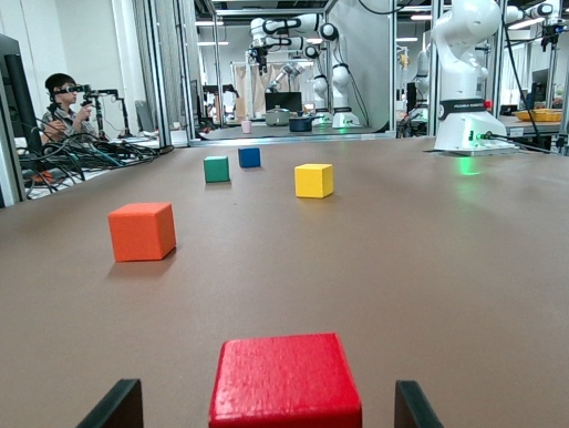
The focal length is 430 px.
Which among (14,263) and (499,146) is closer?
(14,263)

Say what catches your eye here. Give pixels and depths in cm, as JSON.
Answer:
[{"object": "red block", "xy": [286, 409], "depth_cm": 13.5}, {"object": "orange cube", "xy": [142, 231], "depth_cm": 42.4}, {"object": "green cube", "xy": [216, 169], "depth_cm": 93.6}, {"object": "blue cube", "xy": [249, 158], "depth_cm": 116.9}, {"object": "yellow cube", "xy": [313, 180], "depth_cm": 69.5}, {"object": "bench", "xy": [493, 256], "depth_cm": 39.4}]

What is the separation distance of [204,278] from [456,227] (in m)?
0.296

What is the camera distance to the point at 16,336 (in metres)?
0.288

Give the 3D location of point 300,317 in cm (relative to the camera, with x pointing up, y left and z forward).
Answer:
(-7.2, -1.1, 29.6)

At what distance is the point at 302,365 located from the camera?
0.513 ft

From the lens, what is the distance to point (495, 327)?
26.6 centimetres

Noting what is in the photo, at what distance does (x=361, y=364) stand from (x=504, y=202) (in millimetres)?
471

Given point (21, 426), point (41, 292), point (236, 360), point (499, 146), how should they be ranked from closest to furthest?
point (236, 360) < point (21, 426) < point (41, 292) < point (499, 146)

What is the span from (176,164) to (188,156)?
222mm

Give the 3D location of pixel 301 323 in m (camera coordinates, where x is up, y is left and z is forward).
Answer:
(-0.073, -0.012, 0.286)

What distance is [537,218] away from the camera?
0.511 meters

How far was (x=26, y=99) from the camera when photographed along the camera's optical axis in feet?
4.226

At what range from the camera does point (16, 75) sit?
1.265m

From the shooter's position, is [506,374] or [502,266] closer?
[506,374]

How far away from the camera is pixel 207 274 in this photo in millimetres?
386

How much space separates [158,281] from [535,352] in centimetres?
28.9

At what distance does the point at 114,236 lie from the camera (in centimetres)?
42.7
